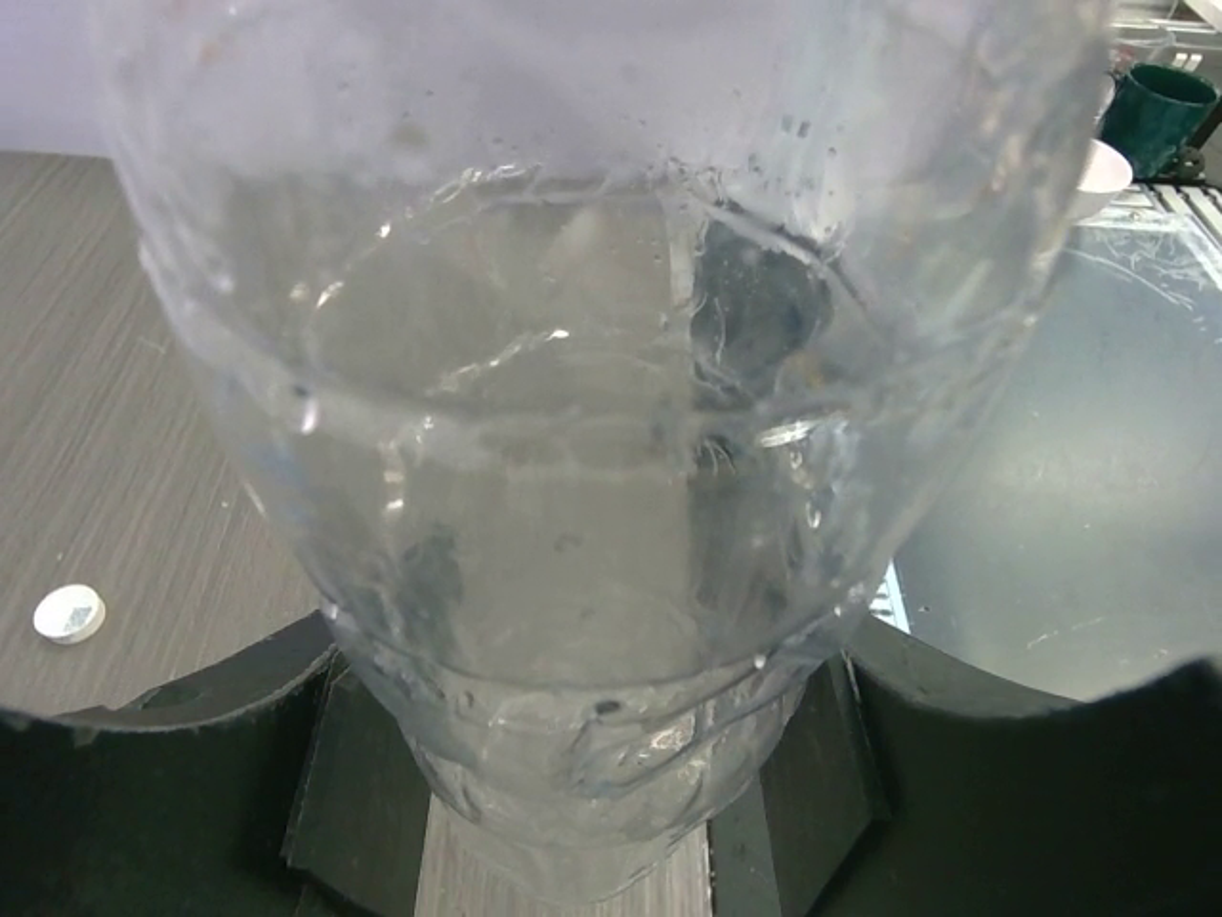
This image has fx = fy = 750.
To grasp the white cap, what opening width is needed, in centimeters? Just the number. Answer: 4
